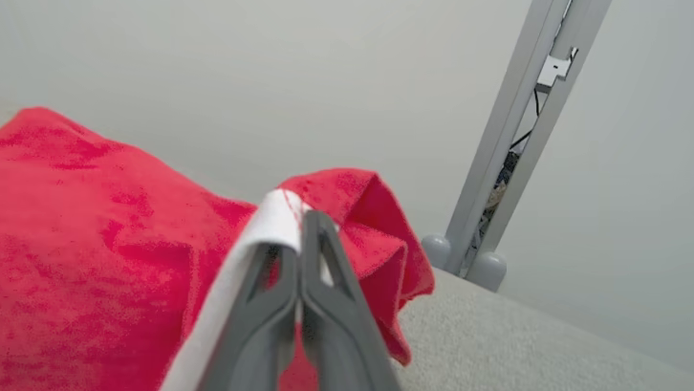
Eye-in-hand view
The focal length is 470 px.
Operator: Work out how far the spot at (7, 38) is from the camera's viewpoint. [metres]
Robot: about 0.759 m
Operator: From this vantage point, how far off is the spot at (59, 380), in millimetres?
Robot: about 138 mm
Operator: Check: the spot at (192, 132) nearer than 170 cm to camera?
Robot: yes
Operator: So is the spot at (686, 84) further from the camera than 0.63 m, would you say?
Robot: no
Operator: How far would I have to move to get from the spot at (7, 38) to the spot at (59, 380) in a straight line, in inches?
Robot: about 34.2 in
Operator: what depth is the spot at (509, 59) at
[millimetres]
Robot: about 527 mm
